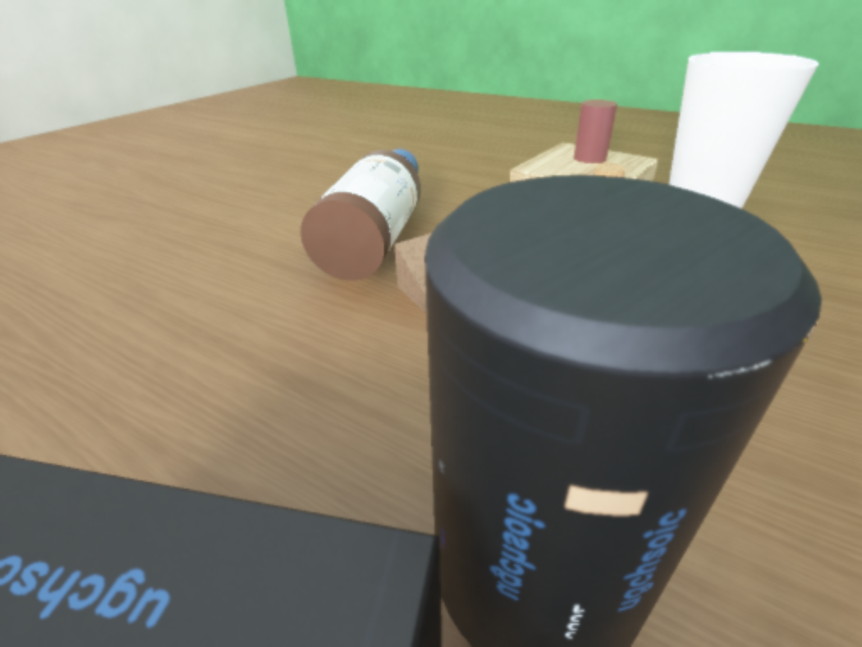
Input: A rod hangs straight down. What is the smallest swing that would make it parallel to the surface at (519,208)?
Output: About 90°
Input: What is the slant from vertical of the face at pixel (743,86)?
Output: About 6°
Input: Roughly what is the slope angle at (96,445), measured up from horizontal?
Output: About 0°
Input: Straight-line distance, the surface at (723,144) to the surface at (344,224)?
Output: About 0.270m
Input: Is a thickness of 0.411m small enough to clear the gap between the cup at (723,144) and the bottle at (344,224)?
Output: No
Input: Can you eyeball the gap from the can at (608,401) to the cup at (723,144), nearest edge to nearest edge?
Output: About 0.276m
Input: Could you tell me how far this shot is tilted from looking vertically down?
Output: About 54°
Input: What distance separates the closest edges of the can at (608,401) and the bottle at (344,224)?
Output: About 0.159m
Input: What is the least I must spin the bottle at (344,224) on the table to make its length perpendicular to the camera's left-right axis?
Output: About 13°
